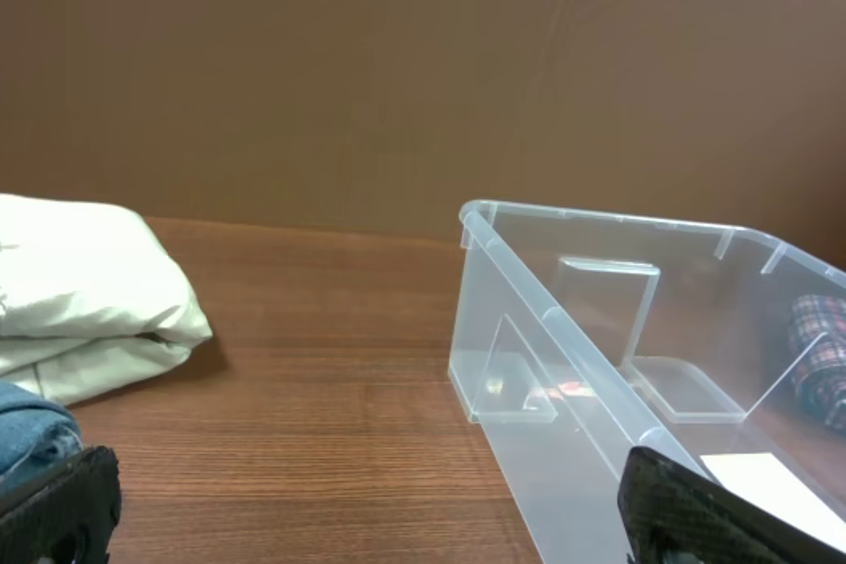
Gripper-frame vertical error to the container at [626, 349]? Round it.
17 cm down
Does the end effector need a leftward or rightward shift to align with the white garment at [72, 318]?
Left
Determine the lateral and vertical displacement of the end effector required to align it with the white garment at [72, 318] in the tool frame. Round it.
18 cm to the left and 8 cm down
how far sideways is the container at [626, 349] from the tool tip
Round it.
22 cm to the right
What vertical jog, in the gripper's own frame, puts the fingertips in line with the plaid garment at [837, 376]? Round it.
13 cm down
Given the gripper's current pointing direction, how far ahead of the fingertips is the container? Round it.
31 cm
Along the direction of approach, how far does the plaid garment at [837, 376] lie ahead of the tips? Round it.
22 cm
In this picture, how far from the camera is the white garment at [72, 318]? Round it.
31 cm
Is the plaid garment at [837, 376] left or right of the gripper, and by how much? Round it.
31 cm to the right
